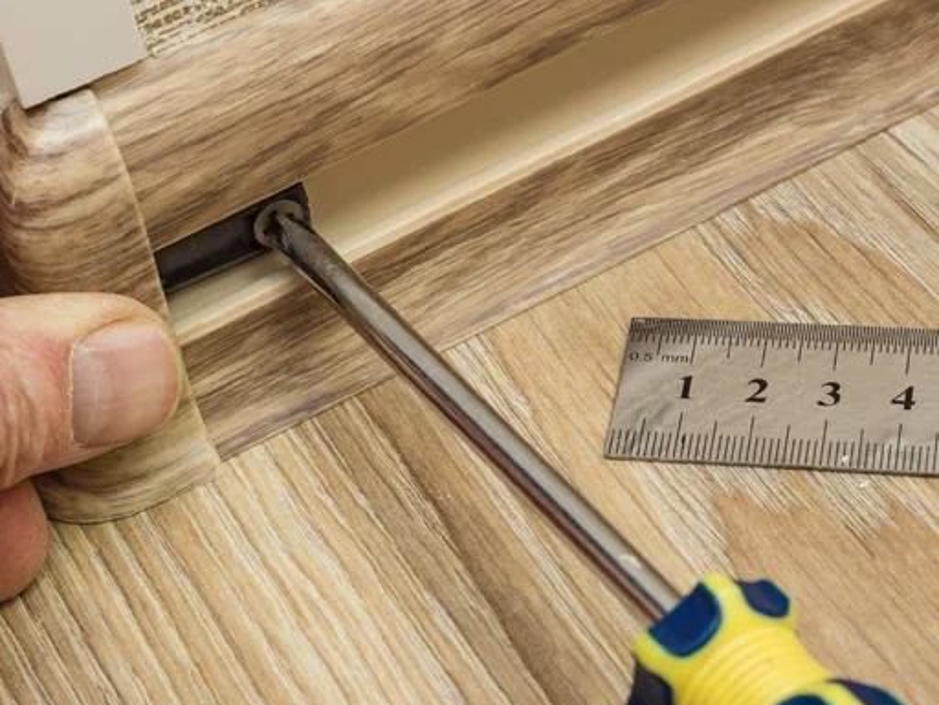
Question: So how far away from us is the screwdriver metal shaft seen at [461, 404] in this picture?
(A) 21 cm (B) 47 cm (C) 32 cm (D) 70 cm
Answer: (C)

